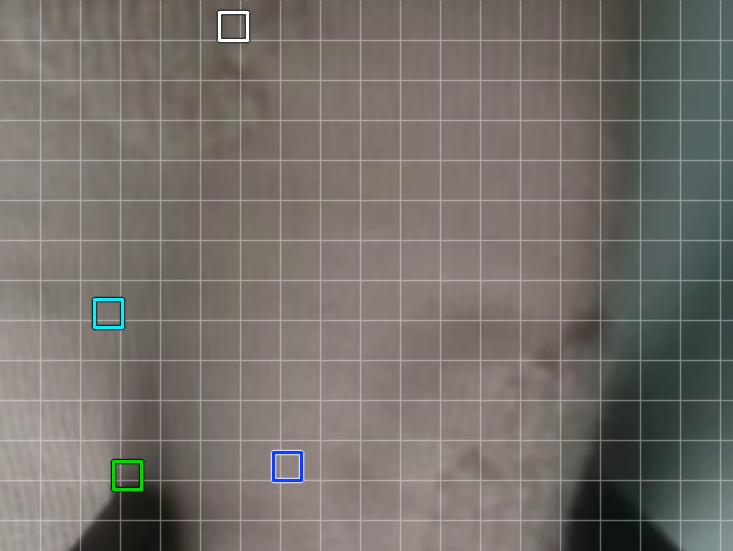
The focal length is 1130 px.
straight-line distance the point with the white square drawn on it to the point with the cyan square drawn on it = 3.1 centimeters
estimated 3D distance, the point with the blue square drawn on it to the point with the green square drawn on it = 1.7 centimeters
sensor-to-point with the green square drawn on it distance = 11.6 centimeters
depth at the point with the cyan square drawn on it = 10.8 centimeters
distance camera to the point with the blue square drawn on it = 11.6 centimeters
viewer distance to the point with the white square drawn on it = 9.5 centimeters
